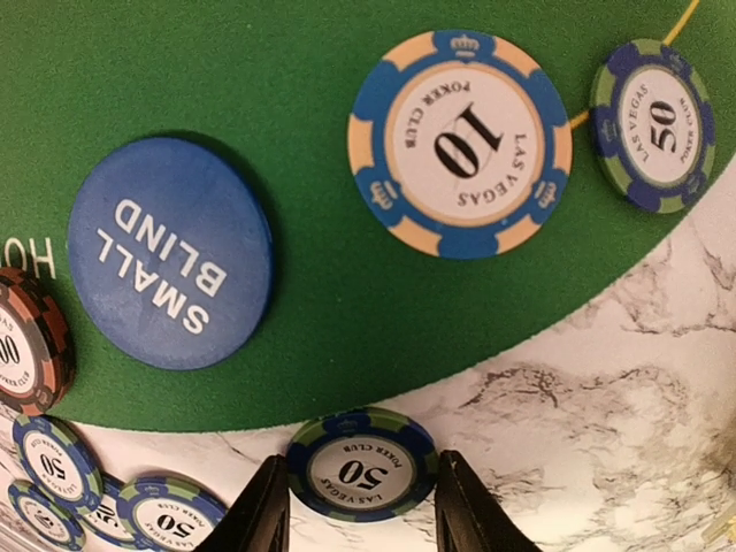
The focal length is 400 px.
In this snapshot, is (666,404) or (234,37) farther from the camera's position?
(666,404)

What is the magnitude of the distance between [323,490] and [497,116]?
0.309ft

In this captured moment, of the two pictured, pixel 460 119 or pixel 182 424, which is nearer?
pixel 460 119

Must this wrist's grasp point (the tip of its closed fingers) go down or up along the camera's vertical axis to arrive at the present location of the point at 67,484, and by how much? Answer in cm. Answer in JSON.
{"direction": "down", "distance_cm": 1.7}

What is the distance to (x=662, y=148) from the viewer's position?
0.222 feet

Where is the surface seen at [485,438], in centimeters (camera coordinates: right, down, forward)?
(3.3, 4.3, 9.3)

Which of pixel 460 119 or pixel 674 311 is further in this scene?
pixel 674 311

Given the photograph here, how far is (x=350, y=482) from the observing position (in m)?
0.091

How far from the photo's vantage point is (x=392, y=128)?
6.1 centimetres

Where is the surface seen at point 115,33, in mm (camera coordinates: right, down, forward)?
(-52, -51, 63)

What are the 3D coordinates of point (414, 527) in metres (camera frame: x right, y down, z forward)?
(0.017, 0.077, 0.102)

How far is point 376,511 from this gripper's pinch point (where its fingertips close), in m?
0.013

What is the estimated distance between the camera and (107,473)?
0.097 metres

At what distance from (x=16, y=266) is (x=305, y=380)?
8.1cm

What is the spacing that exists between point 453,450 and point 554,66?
0.092 metres

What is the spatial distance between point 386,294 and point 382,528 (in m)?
0.076

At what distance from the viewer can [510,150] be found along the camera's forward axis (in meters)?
0.062

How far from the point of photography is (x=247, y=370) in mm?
83

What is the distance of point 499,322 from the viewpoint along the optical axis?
8.1 centimetres

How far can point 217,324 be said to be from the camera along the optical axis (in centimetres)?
7.6

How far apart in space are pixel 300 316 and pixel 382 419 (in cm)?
3.1

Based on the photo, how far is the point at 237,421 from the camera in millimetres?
87

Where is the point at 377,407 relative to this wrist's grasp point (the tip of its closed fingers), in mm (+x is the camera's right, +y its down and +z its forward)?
(3, -21, -5)

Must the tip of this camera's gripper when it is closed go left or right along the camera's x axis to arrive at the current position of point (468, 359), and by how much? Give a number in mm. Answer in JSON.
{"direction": "right", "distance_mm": 23}

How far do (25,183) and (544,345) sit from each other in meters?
0.131
